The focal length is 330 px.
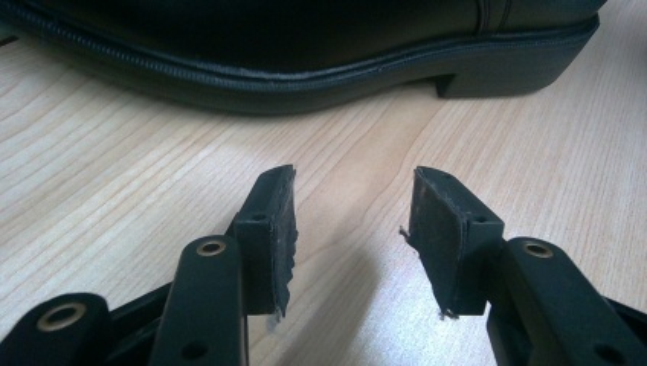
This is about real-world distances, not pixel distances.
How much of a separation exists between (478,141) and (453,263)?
10.4cm

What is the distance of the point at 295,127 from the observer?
0.480ft

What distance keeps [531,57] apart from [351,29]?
0.306ft

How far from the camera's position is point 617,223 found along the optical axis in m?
0.151

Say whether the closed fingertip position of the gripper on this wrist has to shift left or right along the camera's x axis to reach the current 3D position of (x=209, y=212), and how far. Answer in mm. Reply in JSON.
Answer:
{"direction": "left", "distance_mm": 51}

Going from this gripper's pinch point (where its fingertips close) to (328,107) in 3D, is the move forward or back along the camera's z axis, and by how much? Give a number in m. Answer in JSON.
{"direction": "forward", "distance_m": 0.042}

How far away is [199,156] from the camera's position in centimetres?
13.1

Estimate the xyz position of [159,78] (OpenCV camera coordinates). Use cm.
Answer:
(-6.2, -4.0, 12.5)

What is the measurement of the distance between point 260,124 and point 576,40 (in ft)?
0.508

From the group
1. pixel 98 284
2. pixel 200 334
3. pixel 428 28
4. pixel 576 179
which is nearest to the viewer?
pixel 200 334

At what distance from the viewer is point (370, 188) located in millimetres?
136

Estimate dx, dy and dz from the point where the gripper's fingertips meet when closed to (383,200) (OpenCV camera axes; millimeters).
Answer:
(14, 1, 22)

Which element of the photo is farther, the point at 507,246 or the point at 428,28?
the point at 428,28

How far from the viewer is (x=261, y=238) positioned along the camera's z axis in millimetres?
73

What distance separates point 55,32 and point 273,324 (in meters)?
0.127

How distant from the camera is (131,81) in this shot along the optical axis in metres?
0.129

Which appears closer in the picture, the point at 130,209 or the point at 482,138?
the point at 130,209

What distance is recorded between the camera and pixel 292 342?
104 mm

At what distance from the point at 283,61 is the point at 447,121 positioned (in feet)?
0.285

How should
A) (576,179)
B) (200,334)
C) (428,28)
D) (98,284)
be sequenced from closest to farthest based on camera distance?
(200,334) < (98,284) < (428,28) < (576,179)

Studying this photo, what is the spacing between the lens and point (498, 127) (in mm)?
169

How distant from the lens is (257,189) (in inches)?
3.42

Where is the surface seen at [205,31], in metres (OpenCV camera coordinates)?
(-0.043, -0.056, 0.121)

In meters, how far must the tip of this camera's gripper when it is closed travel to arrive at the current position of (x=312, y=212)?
0.021

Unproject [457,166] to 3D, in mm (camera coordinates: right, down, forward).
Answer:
(62, -7, 151)

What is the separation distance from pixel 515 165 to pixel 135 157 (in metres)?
0.167

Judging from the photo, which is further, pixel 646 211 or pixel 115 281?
pixel 646 211
